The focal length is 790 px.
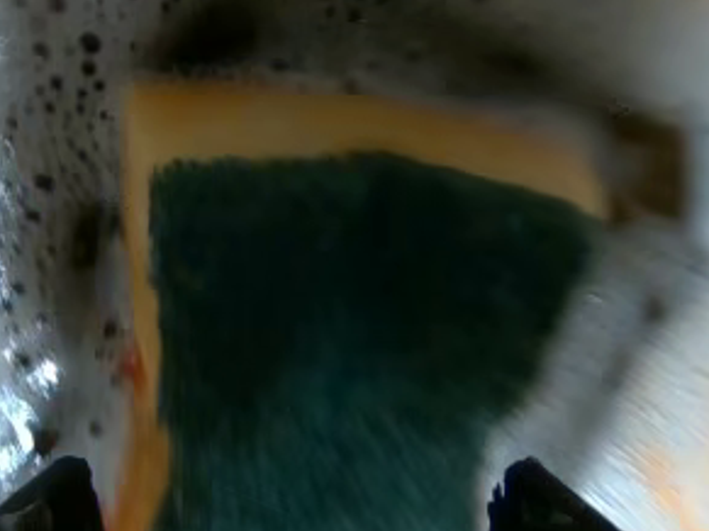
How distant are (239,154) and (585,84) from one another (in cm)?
4.6

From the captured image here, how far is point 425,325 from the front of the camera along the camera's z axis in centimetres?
9.4

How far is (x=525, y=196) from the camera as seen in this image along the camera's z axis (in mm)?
94

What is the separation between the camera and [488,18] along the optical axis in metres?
0.096

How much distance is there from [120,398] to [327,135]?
0.047 metres

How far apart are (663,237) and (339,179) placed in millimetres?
50

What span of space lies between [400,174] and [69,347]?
49 mm

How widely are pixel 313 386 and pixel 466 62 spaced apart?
43 mm

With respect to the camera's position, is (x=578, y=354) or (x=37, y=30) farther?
(x=578, y=354)

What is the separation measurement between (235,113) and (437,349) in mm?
36

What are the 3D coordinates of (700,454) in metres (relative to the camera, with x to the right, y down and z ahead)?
(0.053, 0.029, 0.127)

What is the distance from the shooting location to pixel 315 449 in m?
0.093

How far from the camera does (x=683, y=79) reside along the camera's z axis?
10.3cm

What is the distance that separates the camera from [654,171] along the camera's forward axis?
10.7 centimetres

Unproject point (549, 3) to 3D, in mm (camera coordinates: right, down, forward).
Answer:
(23, -32, 96)

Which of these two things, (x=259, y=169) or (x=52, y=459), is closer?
(x=259, y=169)

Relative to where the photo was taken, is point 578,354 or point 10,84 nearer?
point 10,84

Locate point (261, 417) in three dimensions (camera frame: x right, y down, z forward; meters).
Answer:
(-0.011, 0.017, 0.091)

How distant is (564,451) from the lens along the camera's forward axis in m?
0.121

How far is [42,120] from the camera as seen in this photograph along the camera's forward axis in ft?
0.297

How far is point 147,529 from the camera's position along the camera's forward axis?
0.093 meters
